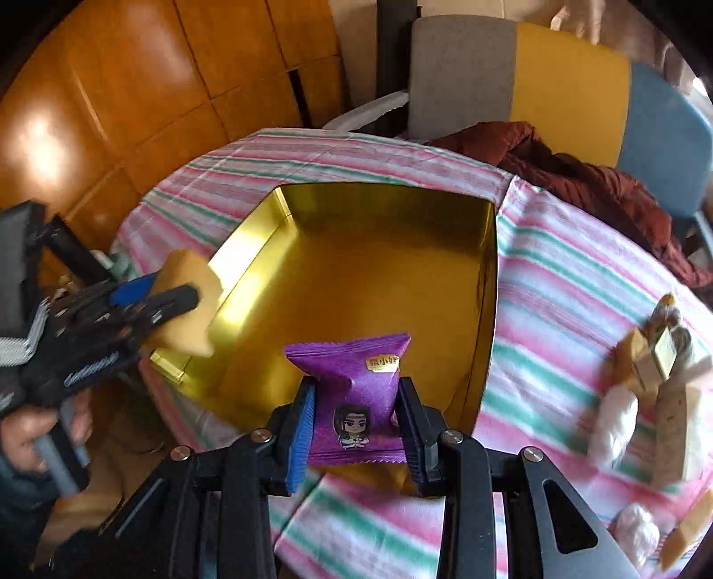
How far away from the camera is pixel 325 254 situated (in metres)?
0.313

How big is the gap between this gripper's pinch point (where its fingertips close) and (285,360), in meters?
0.136

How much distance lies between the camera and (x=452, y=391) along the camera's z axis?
206 mm

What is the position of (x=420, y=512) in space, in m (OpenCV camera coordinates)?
(0.047, 0.146, 0.156)

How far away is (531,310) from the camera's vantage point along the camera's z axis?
0.229m

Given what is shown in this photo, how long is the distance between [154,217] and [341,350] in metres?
0.675

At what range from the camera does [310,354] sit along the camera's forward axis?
0.115m

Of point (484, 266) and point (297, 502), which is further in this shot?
point (484, 266)

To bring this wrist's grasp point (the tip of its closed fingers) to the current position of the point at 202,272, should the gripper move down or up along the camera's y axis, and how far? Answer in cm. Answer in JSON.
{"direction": "up", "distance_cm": 6.6}

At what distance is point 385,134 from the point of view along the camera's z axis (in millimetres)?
938

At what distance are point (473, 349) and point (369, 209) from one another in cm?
20.8

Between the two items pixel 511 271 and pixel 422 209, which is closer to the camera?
pixel 511 271

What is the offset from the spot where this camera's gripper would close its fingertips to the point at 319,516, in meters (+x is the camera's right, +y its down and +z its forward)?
(-0.028, 0.119, 0.036)

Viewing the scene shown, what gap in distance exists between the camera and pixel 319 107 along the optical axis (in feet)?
3.318

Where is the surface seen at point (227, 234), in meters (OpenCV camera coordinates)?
(-0.199, -0.121, 0.384)

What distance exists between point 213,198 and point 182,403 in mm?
418

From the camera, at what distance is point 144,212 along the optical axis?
21.87 inches

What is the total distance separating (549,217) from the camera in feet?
0.961

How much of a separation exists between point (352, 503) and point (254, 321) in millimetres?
201

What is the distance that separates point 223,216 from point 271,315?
0.860 feet

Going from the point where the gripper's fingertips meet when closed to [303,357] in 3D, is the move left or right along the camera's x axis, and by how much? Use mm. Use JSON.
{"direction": "left", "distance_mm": 23}

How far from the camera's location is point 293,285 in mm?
296

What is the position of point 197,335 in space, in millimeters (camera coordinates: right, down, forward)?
(-118, 18, 182)

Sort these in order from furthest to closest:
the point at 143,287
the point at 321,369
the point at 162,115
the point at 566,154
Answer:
the point at 162,115, the point at 566,154, the point at 143,287, the point at 321,369

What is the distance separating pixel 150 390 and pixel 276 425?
29.0 centimetres

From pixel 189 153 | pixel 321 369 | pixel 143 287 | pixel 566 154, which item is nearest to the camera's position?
pixel 321 369
